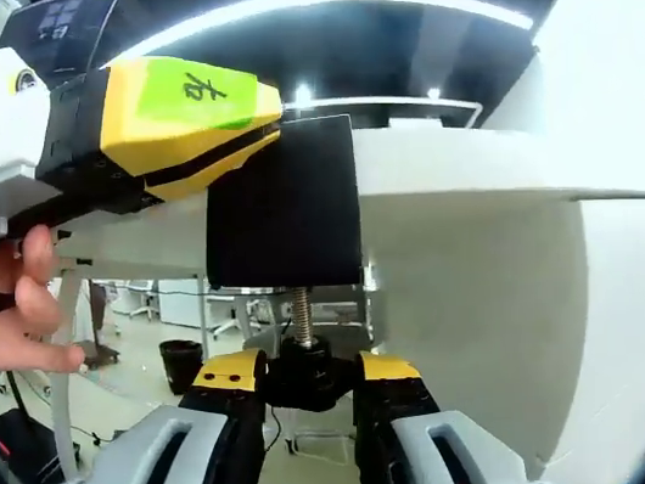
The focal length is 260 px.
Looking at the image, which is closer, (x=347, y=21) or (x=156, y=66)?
(x=156, y=66)

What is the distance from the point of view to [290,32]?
1908mm

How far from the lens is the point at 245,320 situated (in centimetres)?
100.0

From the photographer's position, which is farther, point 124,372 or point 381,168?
point 124,372

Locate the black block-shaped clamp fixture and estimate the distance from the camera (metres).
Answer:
[282,203], 0.074 metres

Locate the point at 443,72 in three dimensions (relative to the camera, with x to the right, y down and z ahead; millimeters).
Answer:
(1540, -2084, 2417)

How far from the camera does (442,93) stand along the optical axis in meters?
2.78

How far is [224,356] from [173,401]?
1.41 metres

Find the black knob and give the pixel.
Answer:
[303, 371]

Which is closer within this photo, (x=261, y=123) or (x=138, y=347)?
(x=261, y=123)

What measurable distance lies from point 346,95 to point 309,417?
132.49 inches

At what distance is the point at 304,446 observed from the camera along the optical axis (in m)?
0.74

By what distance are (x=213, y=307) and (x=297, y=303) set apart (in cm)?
276.2

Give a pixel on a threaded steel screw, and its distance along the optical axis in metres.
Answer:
[303, 315], 0.092 metres

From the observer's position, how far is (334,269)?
7.1 cm

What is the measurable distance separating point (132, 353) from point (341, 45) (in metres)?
3.51

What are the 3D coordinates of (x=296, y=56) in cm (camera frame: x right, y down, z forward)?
(-26.9, -201.5, 225.0)

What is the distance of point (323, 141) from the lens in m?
0.07

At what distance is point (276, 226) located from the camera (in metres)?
0.07

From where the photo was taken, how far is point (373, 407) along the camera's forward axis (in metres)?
0.07
